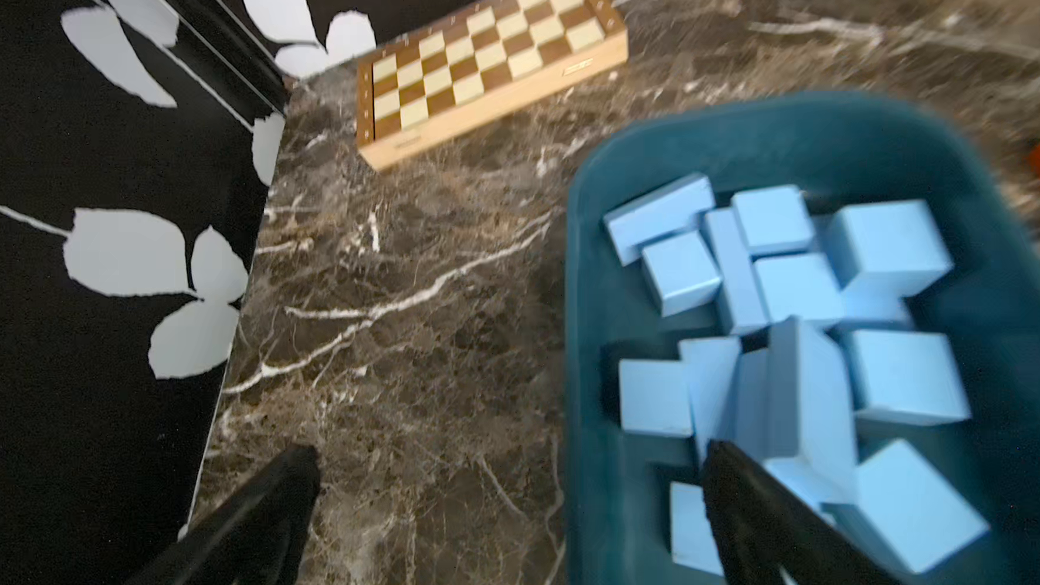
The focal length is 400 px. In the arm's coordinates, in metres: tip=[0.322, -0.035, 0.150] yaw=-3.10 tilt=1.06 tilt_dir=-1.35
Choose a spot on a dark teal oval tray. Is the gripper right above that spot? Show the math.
Dark teal oval tray: pixel (585, 321)
Spot straight below the gripper: (560, 474)
Error right in the image: about 0.015 m
Error up in the image: about 0.060 m
Image right, in the arm's axes = (cos(yaw), sin(yaw)) = (cos(-3.10), sin(-3.10)) = (-0.999, -0.042)
Image up, in the arm's axes = (-sin(yaw), cos(yaw)) = (0.042, -0.999)
Move = error right * image right + error up * image up = 0.015 * (-0.999, -0.042) + 0.060 * (0.042, -0.999) = (-0.012, -0.061) m
Goal = tip + move = (0.322, -0.035) + (-0.012, -0.061) = (0.310, -0.096) m
Distance to move = sqrt((-0.012)^2 + (-0.061)^2) = 0.062 m
Lined up (within 0.02 m)? 0.062 >= 0.02, so no
